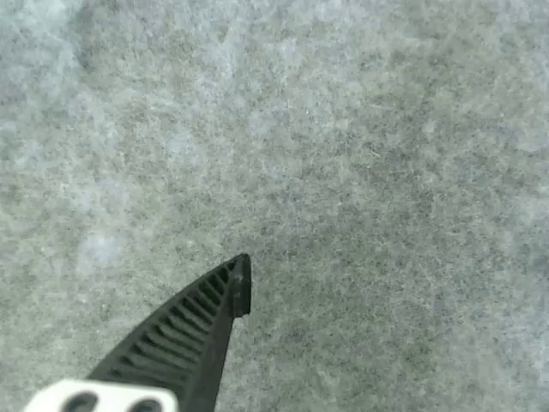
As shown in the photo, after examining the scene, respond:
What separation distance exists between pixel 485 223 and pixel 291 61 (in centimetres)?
9.5

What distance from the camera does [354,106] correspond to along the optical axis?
145mm

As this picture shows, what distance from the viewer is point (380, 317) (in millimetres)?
139

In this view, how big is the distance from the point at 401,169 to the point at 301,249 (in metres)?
0.048

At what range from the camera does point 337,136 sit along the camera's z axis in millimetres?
144

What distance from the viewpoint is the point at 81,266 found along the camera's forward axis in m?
0.133

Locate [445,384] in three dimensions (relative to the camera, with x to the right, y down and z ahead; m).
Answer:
(0.058, 0.063, 0.138)

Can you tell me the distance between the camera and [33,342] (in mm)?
129

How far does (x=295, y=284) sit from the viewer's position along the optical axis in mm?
138

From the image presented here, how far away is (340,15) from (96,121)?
0.098 meters

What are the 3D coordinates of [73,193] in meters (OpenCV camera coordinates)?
(-0.073, -0.004, 0.135)

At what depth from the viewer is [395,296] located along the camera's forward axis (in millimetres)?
140

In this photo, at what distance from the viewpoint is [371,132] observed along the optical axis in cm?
14.5

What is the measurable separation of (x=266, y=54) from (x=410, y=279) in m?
0.099

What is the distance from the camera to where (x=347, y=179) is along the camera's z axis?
143 mm

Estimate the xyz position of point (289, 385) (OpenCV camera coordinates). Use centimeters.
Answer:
(0.2, 6.2, 13.4)

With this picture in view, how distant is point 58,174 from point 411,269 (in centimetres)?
13.0

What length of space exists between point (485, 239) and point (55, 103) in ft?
0.537
